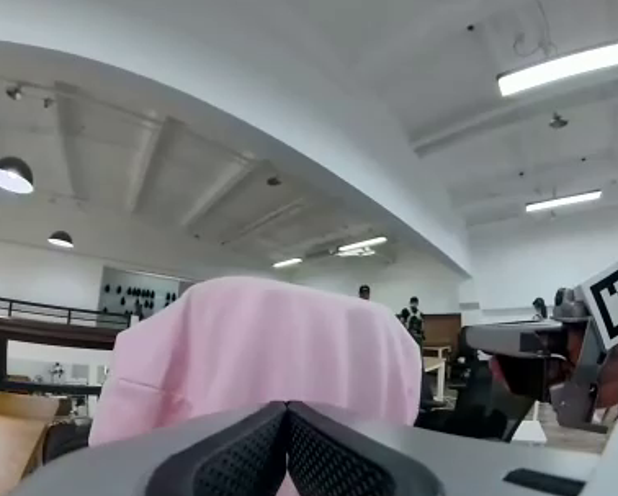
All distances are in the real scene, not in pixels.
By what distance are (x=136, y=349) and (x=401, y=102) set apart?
11.749 feet

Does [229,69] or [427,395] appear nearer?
[229,69]

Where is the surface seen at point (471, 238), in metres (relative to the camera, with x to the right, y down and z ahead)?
(3.584, -0.290, 5.038)

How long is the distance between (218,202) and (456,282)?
220.79 inches

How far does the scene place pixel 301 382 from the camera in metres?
0.161

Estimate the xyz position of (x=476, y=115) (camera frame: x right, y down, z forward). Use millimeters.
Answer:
(2168, -1750, 2778)

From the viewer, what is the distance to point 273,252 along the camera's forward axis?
6.756 meters

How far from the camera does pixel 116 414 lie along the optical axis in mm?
124

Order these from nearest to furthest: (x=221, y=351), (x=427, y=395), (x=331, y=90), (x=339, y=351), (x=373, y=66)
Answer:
(x=221, y=351) < (x=339, y=351) < (x=427, y=395) < (x=331, y=90) < (x=373, y=66)

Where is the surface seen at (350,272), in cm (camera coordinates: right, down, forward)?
(111.4, 64.0, 652.5)

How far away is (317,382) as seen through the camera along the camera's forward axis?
0.554ft

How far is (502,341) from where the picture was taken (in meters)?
0.223

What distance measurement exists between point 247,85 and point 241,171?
9.354 ft

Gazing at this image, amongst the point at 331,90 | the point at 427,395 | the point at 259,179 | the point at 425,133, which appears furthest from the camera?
the point at 259,179

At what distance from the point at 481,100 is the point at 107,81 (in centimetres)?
372.3

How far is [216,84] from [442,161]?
11.703 ft

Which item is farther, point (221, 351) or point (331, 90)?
point (331, 90)

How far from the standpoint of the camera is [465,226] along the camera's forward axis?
4924 millimetres

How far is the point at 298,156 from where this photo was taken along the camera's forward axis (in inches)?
66.29

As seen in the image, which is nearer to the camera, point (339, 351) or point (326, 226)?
point (339, 351)

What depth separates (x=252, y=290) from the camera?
0.581 feet

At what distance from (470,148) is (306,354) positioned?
4275 millimetres

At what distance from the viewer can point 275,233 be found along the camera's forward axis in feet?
21.182
